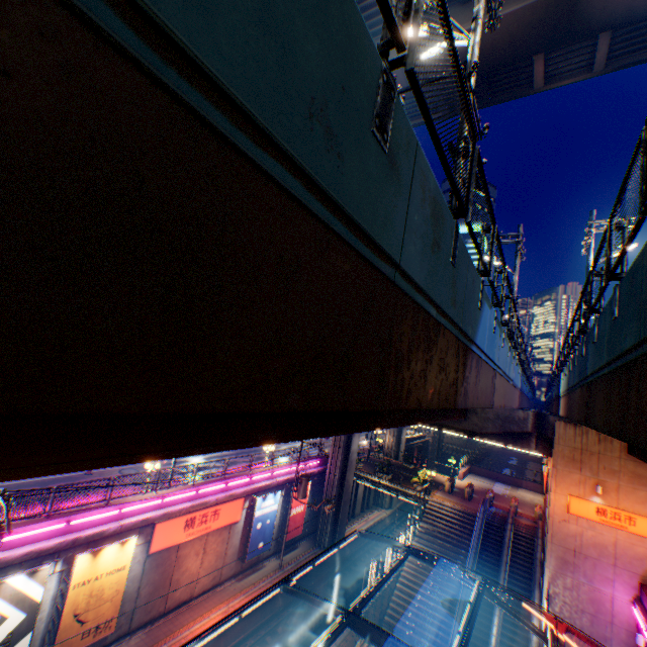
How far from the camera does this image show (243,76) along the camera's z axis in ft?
4.44

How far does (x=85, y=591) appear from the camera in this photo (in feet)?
48.4

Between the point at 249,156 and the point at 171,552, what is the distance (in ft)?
79.0

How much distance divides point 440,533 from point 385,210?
30.3 m

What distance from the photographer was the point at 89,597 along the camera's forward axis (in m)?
14.9

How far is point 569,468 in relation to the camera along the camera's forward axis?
2058 cm

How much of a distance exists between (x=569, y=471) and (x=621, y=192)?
72.7ft

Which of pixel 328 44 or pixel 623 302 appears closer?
pixel 328 44

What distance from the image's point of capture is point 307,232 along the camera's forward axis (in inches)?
72.4

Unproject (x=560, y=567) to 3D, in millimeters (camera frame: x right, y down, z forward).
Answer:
(14530, 14964, 19828)

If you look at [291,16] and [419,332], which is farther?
[419,332]

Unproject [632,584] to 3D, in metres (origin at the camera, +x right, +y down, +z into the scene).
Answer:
(17.27, 14.62, 18.09)

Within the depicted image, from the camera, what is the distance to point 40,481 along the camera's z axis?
20.0 meters

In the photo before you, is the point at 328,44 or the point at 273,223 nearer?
the point at 273,223

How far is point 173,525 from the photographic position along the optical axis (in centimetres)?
1877

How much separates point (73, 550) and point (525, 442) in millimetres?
27552

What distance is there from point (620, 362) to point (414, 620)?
80.1ft

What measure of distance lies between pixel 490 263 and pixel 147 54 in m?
6.67

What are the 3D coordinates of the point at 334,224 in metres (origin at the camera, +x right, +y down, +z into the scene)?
(0.07, -0.62, 2.04)

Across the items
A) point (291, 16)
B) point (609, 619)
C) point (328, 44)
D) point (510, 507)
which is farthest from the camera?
point (510, 507)

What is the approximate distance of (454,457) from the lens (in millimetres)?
79938

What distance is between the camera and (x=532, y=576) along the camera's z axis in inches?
873

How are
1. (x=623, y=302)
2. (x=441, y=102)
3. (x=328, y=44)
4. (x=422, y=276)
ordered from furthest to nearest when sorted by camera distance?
(x=441, y=102) → (x=623, y=302) → (x=422, y=276) → (x=328, y=44)
